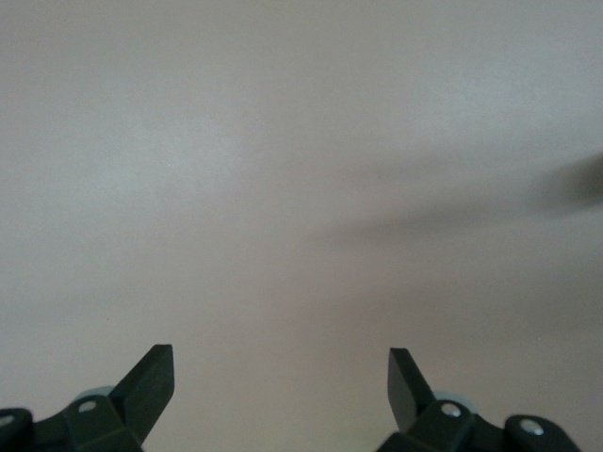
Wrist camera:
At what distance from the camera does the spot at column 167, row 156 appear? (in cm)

54.9 cm

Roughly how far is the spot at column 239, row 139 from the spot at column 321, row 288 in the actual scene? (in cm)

26.7 cm

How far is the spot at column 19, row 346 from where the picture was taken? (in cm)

59.3 cm

